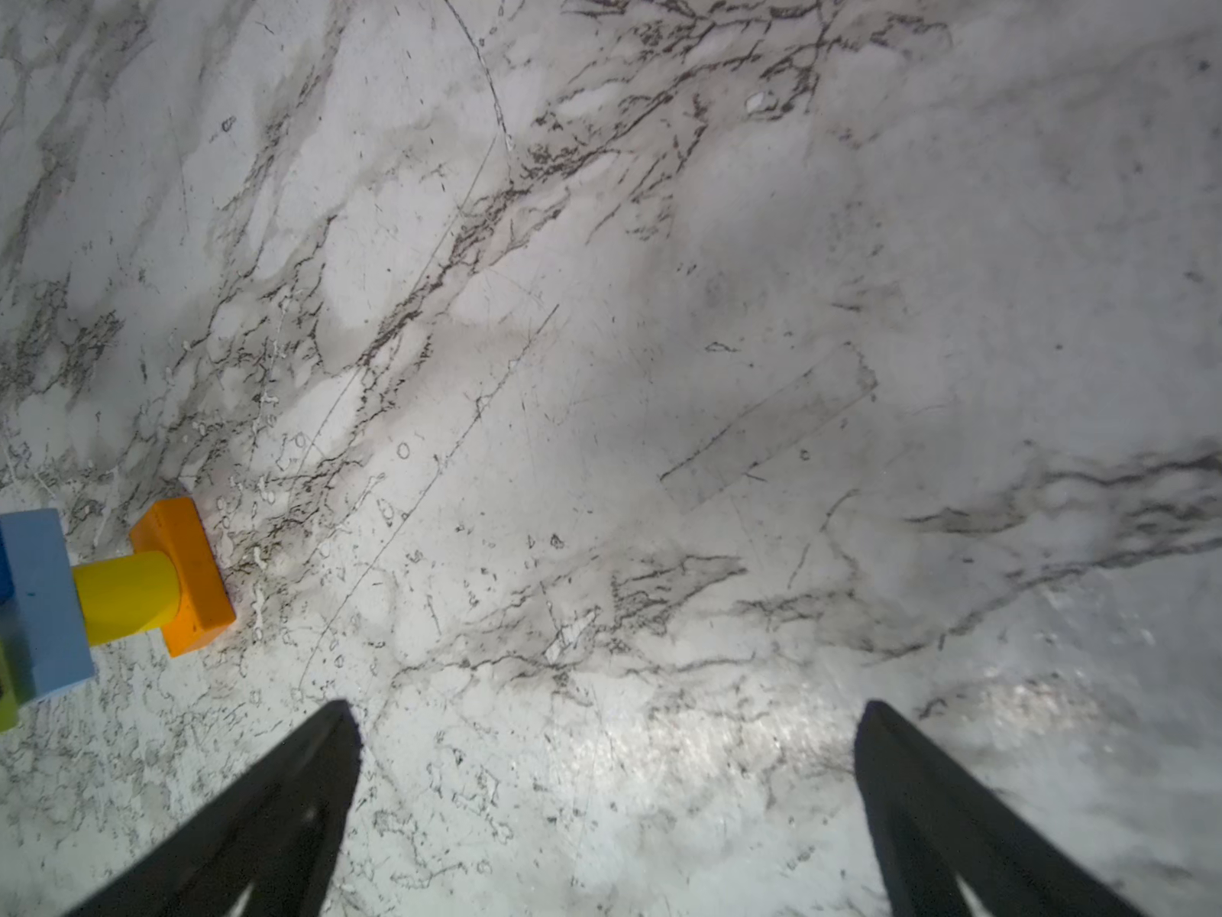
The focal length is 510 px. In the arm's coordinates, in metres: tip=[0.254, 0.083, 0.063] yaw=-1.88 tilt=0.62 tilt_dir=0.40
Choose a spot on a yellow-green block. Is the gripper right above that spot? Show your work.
Yellow-green block: at (1, 717)
Where the gripper would land: (682, 633)
Gap right in the image ≈ -0.205 m
Gap up in the image ≈ -0.033 m
Image right, in the arm's axes = (cos(yaw), sin(yaw)) = (cos(-1.88), sin(-1.88)) = (-0.304, -0.953)
Image up, in the arm's axes = (-sin(yaw), cos(yaw)) = (0.953, -0.304)
Move = gap right × image right + gap up × image up = -0.205 × (-0.304, -0.953) + (-0.033) × (0.953, -0.304) = (0.031, 0.205) m
Goal = tip + move = (0.254, 0.083) + (0.031, 0.205) = (0.285, 0.288) m
Distance to move = √(0.031² + 0.205²) = 0.207 m
Lined up (within 0.02 m)? 0.207 ≥ 0.02, so no
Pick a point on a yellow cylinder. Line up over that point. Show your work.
Yellow cylinder: at (128, 590)
Where the gripper would land: (682, 633)
Gap right in the image ≈ -0.212 m
Gap up in the image ≈ -0.005 m (measured in the arm's xy plane; from this camera angle, the point appears above the landing spot)
Image right, in the arm's axes = (cos(yaw), sin(yaw)) = (cos(-1.88), sin(-1.88)) = (-0.304, -0.953)
Image up, in the arm's axes = (-sin(yaw), cos(yaw)) = (0.953, -0.304)
Move = gap right × image right + gap up × image up = -0.212 × (-0.304, -0.953) + (-0.005) × (0.953, -0.304) = (0.060, 0.204) m
Goal = tip + move = (0.254, 0.083) + (0.060, 0.204) = (0.314, 0.287) m
Distance to move = √(0.060² + 0.204²) = 0.213 m
Lined up already (within 0.02 m)? 0.213 ≥ 0.02, so no
